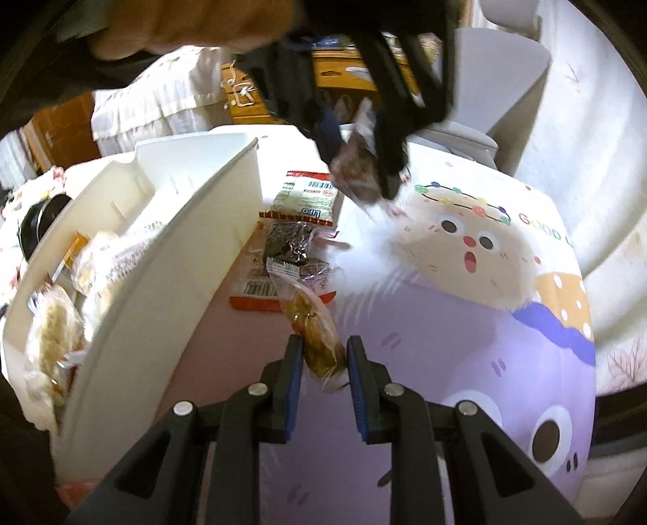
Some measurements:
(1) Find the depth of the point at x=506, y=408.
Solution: Around 13.1cm.
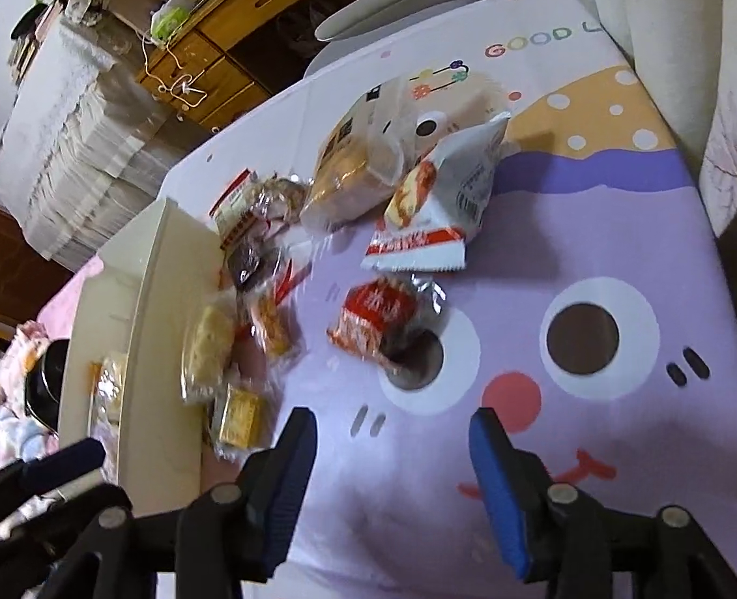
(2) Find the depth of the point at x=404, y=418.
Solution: Around 23.1cm.
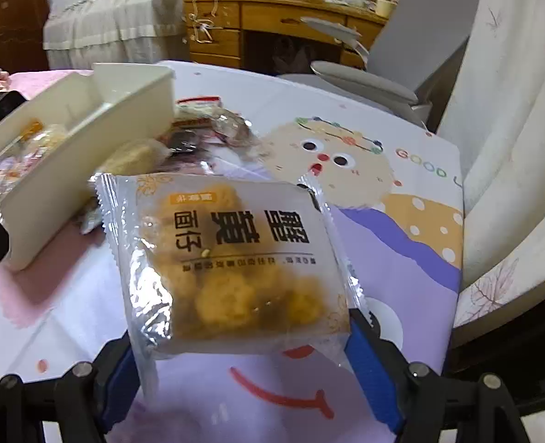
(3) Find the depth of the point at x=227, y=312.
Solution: Around 8.8cm.
